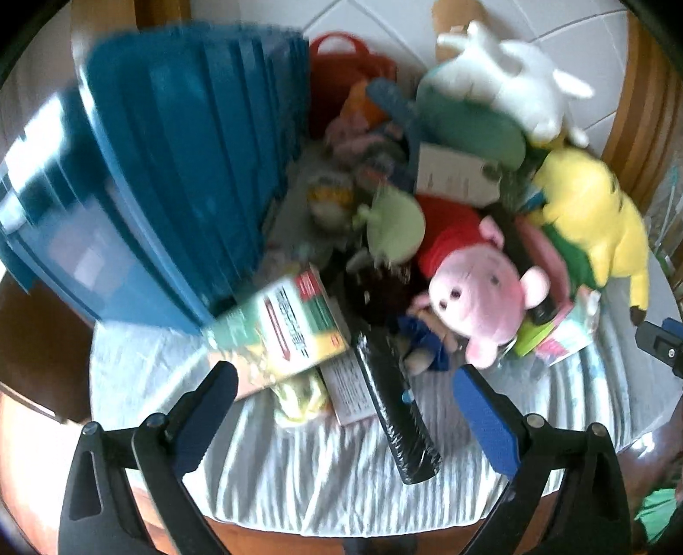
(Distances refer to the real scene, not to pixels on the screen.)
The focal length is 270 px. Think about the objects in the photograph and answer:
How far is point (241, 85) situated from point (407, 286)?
24.4 cm

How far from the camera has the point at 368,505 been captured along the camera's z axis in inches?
6.90

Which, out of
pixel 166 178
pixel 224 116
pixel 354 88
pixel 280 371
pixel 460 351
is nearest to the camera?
pixel 166 178

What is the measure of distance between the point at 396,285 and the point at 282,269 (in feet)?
0.388

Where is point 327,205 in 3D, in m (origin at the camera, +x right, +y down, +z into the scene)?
(-0.020, -0.103, 0.373)

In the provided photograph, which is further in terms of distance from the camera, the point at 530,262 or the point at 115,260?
the point at 530,262

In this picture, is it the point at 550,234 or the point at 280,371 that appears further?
the point at 550,234

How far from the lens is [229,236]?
0.197 meters

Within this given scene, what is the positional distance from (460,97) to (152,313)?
1.417ft

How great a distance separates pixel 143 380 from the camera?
246 millimetres

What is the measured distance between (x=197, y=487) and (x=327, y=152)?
61.2cm

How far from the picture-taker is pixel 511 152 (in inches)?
11.01

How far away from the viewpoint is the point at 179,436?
60 millimetres

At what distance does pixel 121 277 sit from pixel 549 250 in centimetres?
44.2

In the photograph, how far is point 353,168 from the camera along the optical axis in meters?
0.455

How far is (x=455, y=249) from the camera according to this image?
0.750 ft

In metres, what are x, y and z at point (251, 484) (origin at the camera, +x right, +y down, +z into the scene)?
(-0.086, 0.195, 0.184)

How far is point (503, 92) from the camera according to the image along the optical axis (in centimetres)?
20.6

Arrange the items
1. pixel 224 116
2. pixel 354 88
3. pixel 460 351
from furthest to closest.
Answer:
pixel 354 88 → pixel 460 351 → pixel 224 116

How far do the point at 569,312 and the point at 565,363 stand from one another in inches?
3.80

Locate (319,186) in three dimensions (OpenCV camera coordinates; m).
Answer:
(-0.039, -0.159, 0.443)

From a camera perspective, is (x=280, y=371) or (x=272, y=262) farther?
(x=272, y=262)

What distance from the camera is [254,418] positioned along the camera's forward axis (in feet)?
0.735
